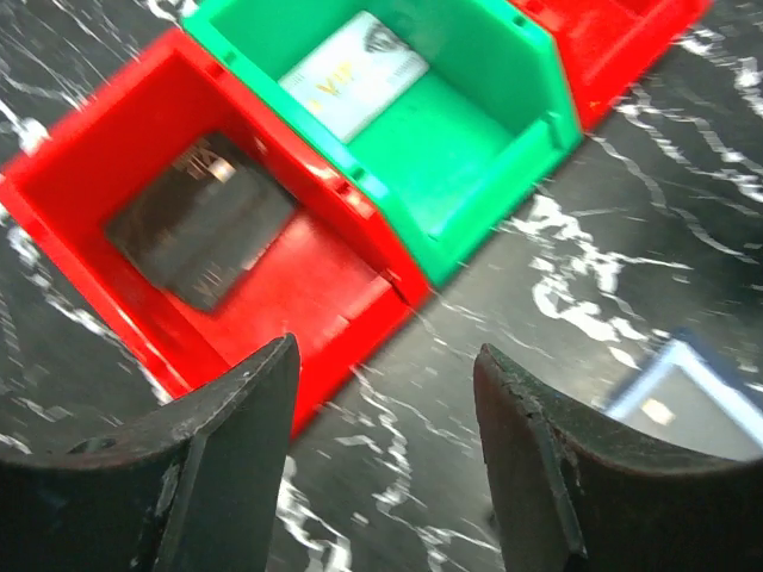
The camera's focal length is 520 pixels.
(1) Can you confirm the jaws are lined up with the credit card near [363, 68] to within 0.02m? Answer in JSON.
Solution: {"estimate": false}
